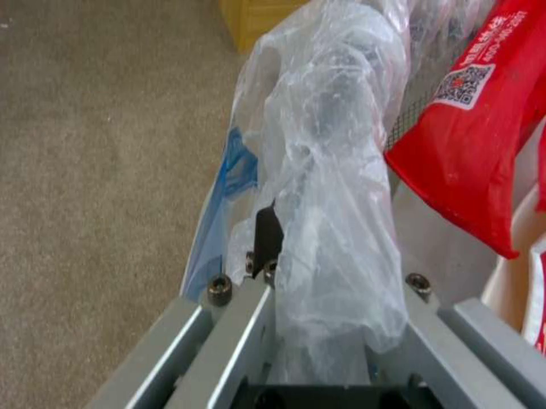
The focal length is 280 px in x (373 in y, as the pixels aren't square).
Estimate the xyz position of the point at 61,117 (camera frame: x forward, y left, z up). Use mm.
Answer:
(506, 393, 119)

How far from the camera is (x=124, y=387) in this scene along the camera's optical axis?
64mm

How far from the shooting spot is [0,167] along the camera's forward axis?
17.50 inches

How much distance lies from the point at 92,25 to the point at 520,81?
2.532 ft

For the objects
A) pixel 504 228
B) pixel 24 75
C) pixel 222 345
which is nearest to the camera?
pixel 222 345

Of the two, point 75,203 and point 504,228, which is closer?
point 504,228

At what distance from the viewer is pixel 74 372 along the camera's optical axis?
0.348 metres

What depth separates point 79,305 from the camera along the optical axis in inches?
15.03

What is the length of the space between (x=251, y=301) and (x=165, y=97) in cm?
56.8

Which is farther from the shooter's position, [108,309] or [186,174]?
[186,174]

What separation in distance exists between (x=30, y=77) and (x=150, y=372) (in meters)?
0.676

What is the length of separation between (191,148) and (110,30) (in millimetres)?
320

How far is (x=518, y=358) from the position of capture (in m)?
0.067

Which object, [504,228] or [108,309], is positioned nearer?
[504,228]

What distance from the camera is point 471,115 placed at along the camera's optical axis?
4.02 inches

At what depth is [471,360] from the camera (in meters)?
0.066

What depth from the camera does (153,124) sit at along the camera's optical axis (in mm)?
539

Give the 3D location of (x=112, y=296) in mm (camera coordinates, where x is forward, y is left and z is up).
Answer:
(395, 232, -100)

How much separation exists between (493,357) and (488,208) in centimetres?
4.4

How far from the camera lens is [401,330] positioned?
0.257 ft

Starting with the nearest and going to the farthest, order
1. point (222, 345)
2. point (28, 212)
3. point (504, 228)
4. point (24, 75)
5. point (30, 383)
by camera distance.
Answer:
point (222, 345) < point (504, 228) < point (30, 383) < point (28, 212) < point (24, 75)

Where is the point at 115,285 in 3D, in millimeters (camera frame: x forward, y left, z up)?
(402, 232, -90)

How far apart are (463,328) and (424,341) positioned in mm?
17
